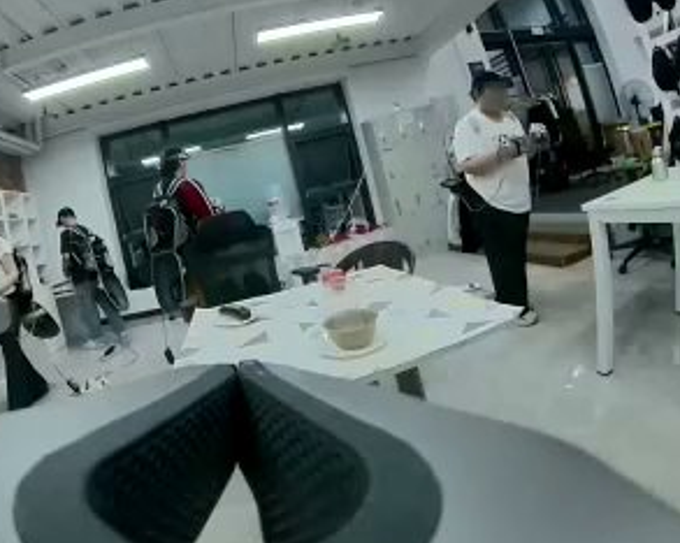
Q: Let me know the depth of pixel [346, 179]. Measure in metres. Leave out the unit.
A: 4.60
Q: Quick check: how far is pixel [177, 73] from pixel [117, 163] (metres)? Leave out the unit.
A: 1.46
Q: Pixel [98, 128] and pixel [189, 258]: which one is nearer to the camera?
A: pixel [189, 258]
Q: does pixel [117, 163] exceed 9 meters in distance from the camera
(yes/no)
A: No
